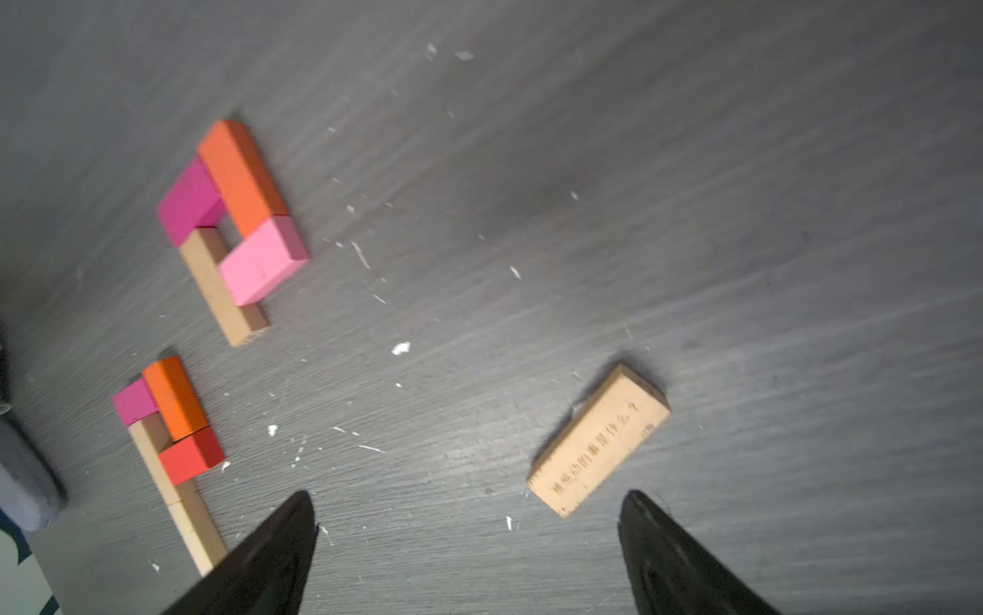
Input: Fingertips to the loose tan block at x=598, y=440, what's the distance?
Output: From the fingertips, the distance to the loose tan block at x=598, y=440 comes to 3.4in.
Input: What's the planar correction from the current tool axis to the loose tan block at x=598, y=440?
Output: The alignment correction needed for the loose tan block at x=598, y=440 in gripper coordinates is 2.2in to the right and 1.3in down.
